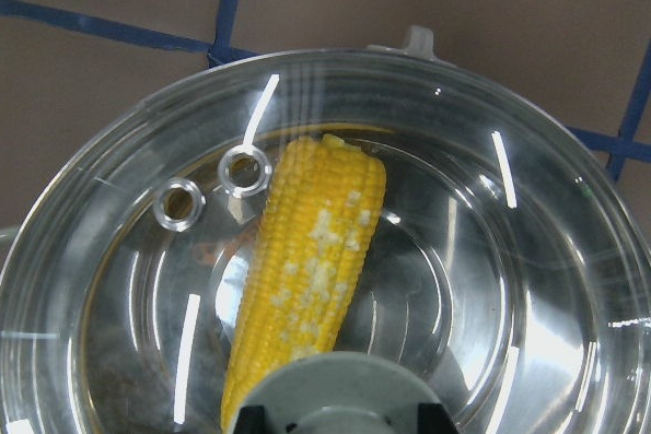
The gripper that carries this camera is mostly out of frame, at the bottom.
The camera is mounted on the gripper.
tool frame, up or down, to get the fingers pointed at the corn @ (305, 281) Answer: Up
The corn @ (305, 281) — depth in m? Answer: Approximately 0.228 m
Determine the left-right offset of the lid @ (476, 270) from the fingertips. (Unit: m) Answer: Right by 0.077 m
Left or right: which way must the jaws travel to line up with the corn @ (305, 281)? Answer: Left
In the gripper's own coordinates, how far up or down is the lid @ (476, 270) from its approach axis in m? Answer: Up by 0.035 m
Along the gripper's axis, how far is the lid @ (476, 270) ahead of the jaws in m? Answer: Approximately 0.106 m
